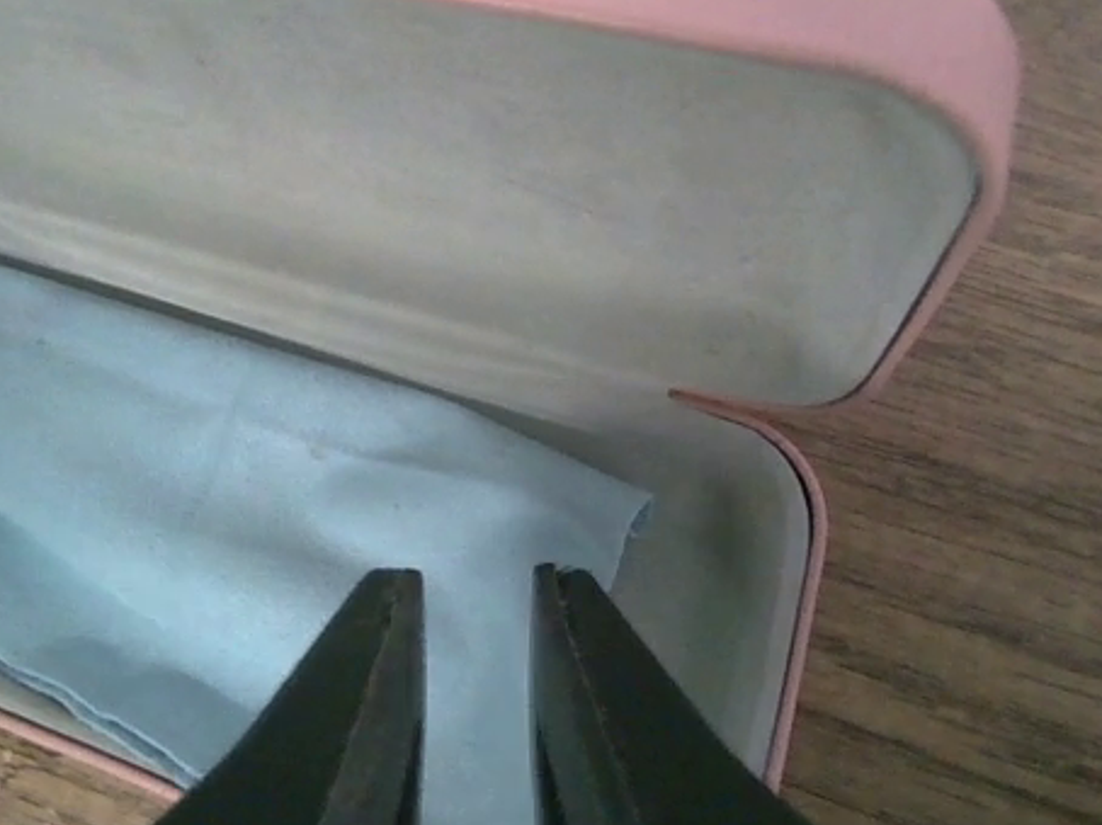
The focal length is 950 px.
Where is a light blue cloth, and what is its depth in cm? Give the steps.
Location: (134, 501)
Edge pixels: (134, 749), (266, 348)
Size in pixels = sqrt((266 - 134)**2 + (749 - 348)**2) = 422 px
Actual size ~ 5.6 cm
Distance from the camera = focal length * actual size / size in pixels = 950 * 5.6 / 422 = 12.6 cm
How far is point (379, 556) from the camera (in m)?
0.130
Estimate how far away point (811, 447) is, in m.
0.136
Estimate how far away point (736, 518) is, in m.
0.125
